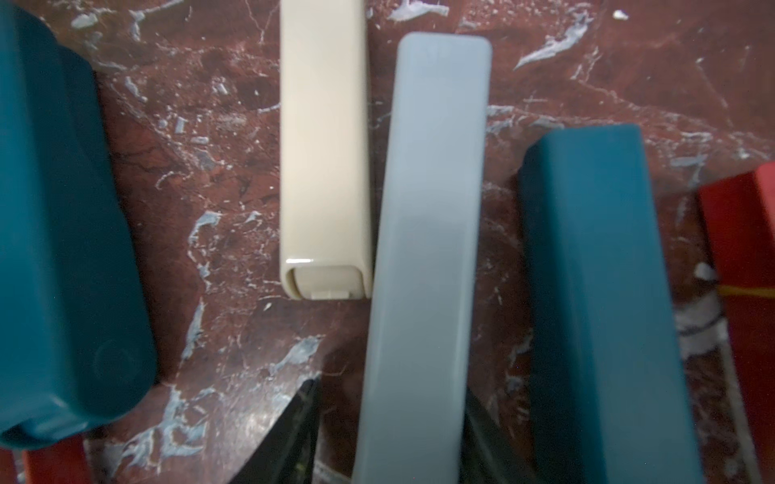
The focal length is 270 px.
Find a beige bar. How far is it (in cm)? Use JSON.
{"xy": [325, 147], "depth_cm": 8.0}
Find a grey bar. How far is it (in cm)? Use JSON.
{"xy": [424, 251], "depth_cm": 7.3}
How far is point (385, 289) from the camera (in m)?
0.072
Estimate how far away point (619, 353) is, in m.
0.068
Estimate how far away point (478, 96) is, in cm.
7.5
